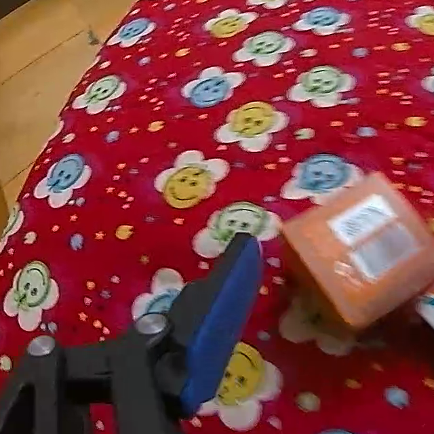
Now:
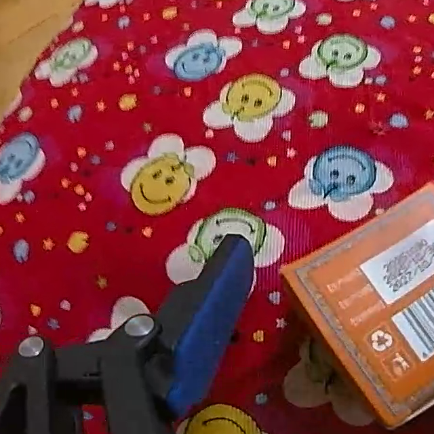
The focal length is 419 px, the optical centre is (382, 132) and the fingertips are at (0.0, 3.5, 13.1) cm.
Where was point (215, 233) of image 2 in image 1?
[229, 218]
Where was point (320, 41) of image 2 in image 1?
[305, 71]
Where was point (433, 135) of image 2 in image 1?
[394, 142]
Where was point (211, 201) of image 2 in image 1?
[226, 197]
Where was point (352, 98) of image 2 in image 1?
[331, 116]
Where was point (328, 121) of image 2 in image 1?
[312, 134]
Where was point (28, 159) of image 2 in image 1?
[76, 173]
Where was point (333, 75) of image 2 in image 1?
[316, 98]
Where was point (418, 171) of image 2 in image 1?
[381, 169]
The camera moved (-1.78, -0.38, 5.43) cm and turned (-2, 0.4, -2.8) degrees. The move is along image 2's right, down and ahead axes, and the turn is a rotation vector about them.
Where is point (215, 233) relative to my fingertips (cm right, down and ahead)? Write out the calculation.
Same point in image 1: (229, 218)
Lens distortion: noticeable, but triangulation still works here
Without the rotation = (229, 218) rotated by (2, -0.4, 2.8) degrees = (223, 195)
Disparity in y = 195 - 233 = -38 px
Pixels from centre = 195 - 132 = 63 px
Depth = (focal length * move down - pixels from centre * move ahead) / disparity = (419 * (-0.38) - 63 * 5.43) / (-38) = (-159.22 - 342.09) / (-38) = -501.31 / (-38) = 13.2 cm
Right of the camera ~ -5.7 cm
Down from the camera ~ 3.5 cm
Offset = (right, down, depth) - fingertips = (-5.7, 3.5, 13.2) - (0.0, 3.5, 13.1) = (-5.7, 0.0, 0.1) cm
Would the fingertips close on that exact spot? no
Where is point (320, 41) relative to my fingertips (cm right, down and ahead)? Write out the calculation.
Same point in image 1: (305, 71)
Lens distortion: small
Without the rotation = (305, 71) rotated by (2, -0.4, 2.8) degrees = (305, 52)
Disparity in x = 305 - 320 = -15 px
Pixels from centre = 305 - 382 = -77 px
Depth = (focal length * move right - pixels from centre * move ahead) / disparity = (419 * (-1.78) - (-77) * 5.43) / (-15) = (-745.82 - (-418.11)) / (-15) = -327.71 / (-15) = 21.8 cm
Right of the camera ~ -3.3 cm
Down from the camera ~ -4.9 cm
Offset = (right, down, depth) - fingertips = (-3.3, -4.9, 21.8) - (0.0, 3.5, 13.1) = (-3.3, -8.4, 8.7) cm
Would the fingertips close on that exact spot? no
